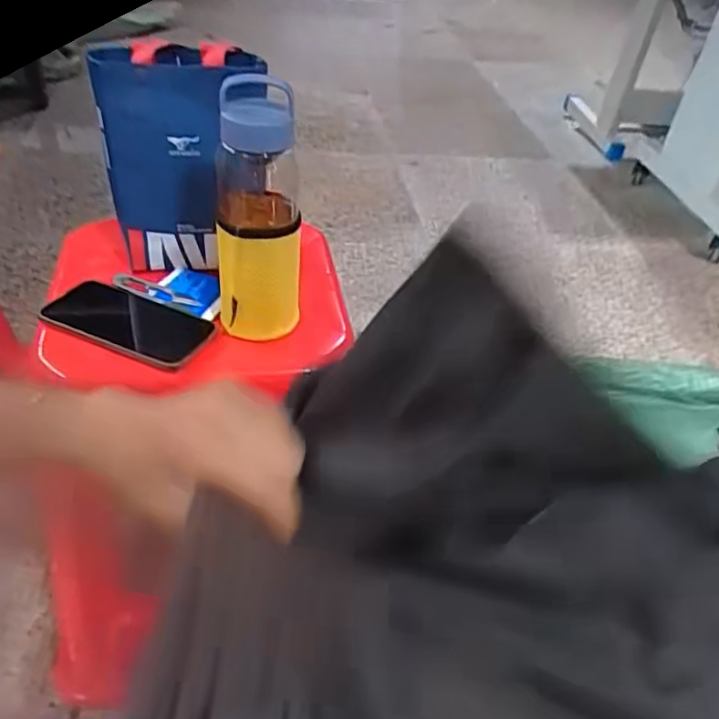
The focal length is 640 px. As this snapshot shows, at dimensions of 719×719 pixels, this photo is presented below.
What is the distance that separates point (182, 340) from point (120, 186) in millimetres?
156

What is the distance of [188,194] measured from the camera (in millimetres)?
611

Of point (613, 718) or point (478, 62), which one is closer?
point (613, 718)

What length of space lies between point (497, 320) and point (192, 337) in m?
0.429

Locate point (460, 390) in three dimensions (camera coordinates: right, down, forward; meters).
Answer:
(0.046, 0.014, 0.295)

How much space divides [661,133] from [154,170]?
2.011 m

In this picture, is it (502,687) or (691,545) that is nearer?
(502,687)

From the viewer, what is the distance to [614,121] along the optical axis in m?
2.104

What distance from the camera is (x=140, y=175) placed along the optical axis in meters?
0.598

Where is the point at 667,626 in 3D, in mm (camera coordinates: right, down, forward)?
(186, 161, 387)

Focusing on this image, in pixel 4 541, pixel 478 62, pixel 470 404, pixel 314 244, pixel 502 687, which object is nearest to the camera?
pixel 470 404

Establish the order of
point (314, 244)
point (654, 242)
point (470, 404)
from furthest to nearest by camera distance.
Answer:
1. point (654, 242)
2. point (314, 244)
3. point (470, 404)

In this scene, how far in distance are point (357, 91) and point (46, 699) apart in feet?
6.625

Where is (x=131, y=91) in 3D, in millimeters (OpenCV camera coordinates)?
(-196, -230, 552)

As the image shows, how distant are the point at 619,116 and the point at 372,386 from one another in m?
2.085

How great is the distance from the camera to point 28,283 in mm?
1311

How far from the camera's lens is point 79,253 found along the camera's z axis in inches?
25.73

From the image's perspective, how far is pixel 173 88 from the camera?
1.819ft

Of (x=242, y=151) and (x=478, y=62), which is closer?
(x=242, y=151)

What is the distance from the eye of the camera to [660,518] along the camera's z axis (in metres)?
0.372

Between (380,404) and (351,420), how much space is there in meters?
0.020

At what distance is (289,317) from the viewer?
1.983ft

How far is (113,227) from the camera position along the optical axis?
71.3 centimetres
